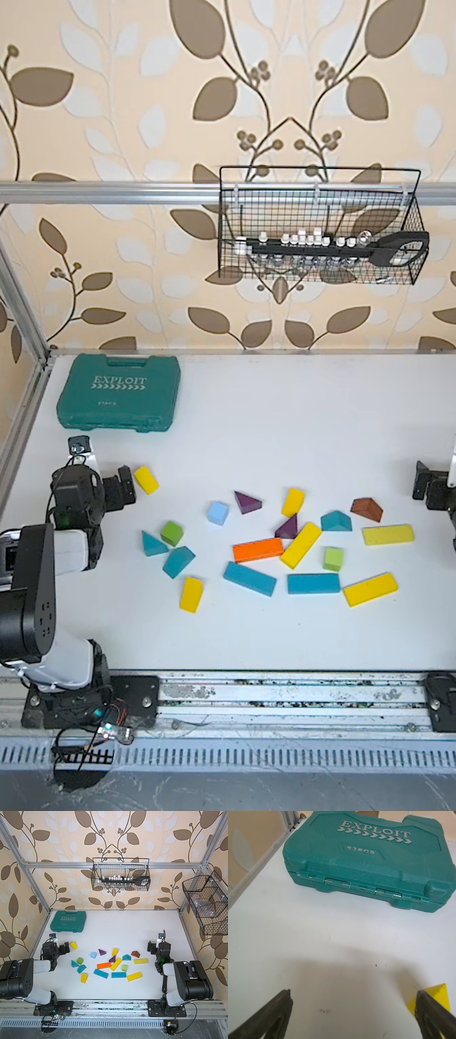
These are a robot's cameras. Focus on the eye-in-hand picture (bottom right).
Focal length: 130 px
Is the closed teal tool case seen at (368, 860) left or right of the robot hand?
right
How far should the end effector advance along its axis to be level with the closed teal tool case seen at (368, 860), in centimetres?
12.4
